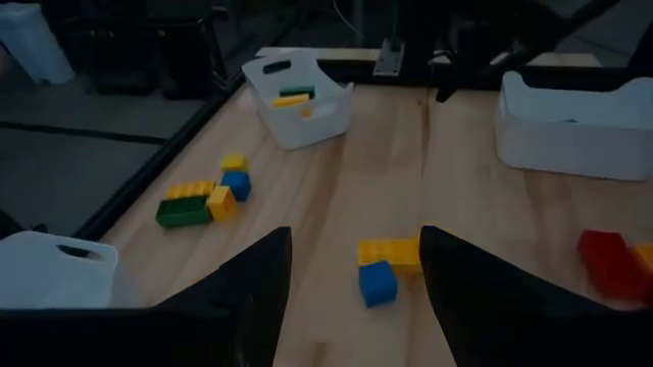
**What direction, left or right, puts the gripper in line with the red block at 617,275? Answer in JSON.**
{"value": "right"}

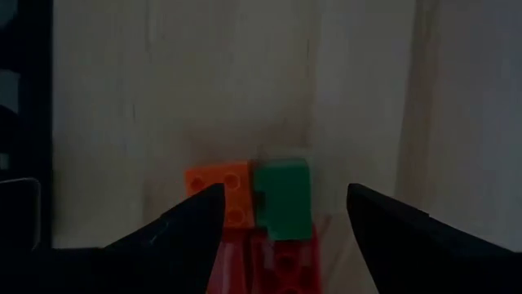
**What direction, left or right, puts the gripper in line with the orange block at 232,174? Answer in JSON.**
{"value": "left"}

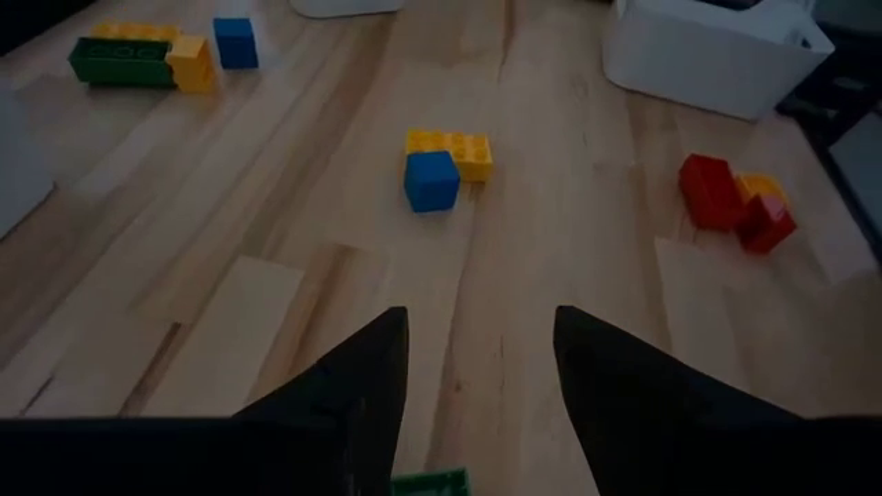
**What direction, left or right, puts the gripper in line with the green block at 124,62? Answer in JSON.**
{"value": "left"}

